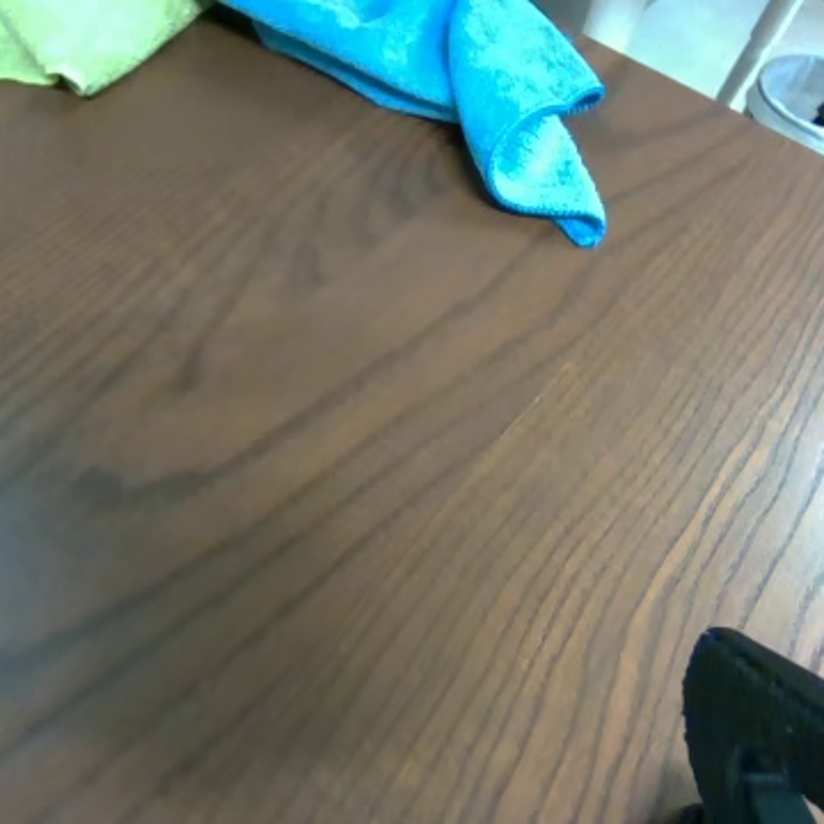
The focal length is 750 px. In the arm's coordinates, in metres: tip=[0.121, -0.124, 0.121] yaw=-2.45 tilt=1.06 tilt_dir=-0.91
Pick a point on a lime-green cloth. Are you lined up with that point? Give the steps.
Lime-green cloth: at (28, 42)
Where the gripper would land if lowered straight down: below the picture
Gap right in the picture ≈ -0.143 m
Gap up in the picture ≈ 0.330 m
Picture right, in the arm's axes = (cos(yaw), sin(yaw)) = (cos(-2.45), sin(-2.45)) = (-0.770, -0.638)
Picture up, in the arm's axes = (-sin(yaw), cos(yaw)) = (0.638, -0.770)
Move = gap right × picture right + gap up × picture up = -0.143 × (-0.770, -0.638) + 0.330 × (0.638, -0.770) = (0.321, -0.163) m
Target = tip + move = (0.121, -0.124) + (0.321, -0.163) = (0.442, -0.287) m
Length of the move = √(0.321² + (-0.163)²) = 0.360 m
Lined up (within 0.02 m)? 0.360 ≥ 0.02, so no
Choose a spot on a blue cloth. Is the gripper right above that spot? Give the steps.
Blue cloth: at (472, 65)
Where the gripper would land if lowered straight down: below the picture
Gap right in the picture ≈ 0.070 m
Gap up in the picture ≈ 0.306 m
Picture right, in the arm's axes = (cos(yaw), sin(yaw)) = (cos(-2.45), sin(-2.45)) = (-0.770, -0.638)
Picture up, in the arm's axes = (-sin(yaw), cos(yaw)) = (0.638, -0.770)
Move = gap right × picture right + gap up × picture up = 0.070 × (-0.770, -0.638) + 0.306 × (0.638, -0.770) = (0.141, -0.280) m
Target = tip + move = (0.121, -0.124) + (0.141, -0.280) = (0.262, -0.404) m
Length of the move = √(0.141² + (-0.280)²) = 0.313 m
Lined up (within 0.02 m)? 0.313 ≥ 0.02, so no
